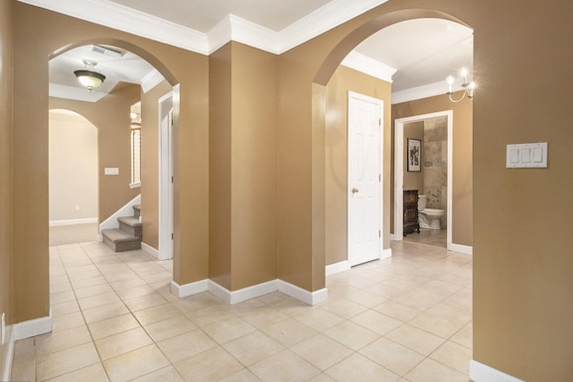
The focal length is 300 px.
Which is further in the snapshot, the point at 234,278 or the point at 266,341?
the point at 234,278

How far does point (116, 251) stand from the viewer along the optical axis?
15.7 feet

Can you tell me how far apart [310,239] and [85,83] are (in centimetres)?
400

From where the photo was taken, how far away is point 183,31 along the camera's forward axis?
2.96m

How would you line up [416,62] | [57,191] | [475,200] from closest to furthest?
[475,200] < [416,62] < [57,191]

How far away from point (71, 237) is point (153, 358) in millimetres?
5146

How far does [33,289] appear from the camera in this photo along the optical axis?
225 cm

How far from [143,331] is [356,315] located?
1745mm

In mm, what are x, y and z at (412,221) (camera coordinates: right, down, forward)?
(2638, 644, 6279)

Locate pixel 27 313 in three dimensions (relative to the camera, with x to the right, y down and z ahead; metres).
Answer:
(-1.94, 0.91, 2.23)

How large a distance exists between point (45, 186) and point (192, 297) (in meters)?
1.61

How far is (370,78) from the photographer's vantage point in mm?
4166

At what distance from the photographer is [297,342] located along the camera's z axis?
217 cm

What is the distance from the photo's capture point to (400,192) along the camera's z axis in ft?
18.4

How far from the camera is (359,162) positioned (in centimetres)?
409

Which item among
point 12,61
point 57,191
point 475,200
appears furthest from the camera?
point 57,191

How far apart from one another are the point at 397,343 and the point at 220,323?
1370mm

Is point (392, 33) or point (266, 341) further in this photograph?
point (392, 33)

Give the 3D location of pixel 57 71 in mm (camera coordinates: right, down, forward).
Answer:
(-3564, -1852, 4634)

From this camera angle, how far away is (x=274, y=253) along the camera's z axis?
3.19 metres

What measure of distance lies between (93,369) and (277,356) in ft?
3.77

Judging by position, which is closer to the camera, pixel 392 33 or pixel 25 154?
pixel 25 154

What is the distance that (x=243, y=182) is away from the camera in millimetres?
2920
